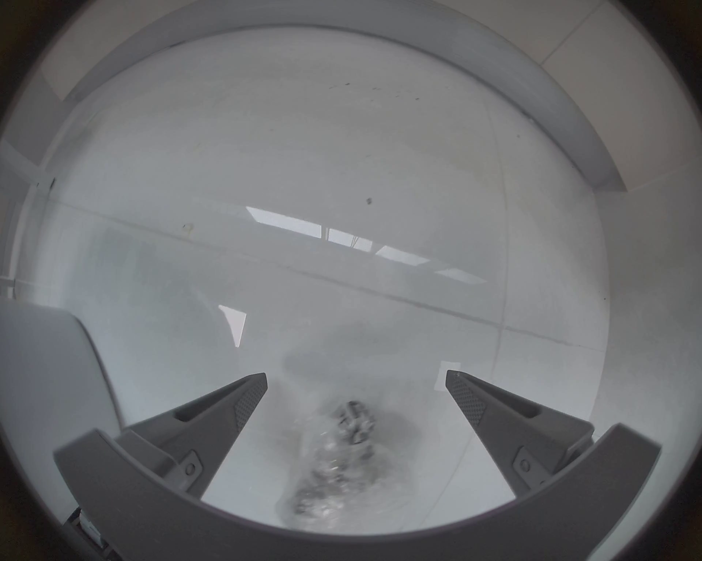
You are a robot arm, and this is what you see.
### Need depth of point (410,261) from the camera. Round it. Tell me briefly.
About 13cm.

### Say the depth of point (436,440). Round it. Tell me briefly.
Looks like 12cm.

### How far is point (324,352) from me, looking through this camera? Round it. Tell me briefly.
Roughly 11cm from the viewpoint.

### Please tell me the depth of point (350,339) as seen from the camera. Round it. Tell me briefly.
12cm, roughly.

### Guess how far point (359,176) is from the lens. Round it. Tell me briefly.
I'd estimate 13cm.

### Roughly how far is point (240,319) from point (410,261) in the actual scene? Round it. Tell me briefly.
Around 12cm.

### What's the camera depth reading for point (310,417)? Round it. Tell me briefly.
About 11cm from the camera.

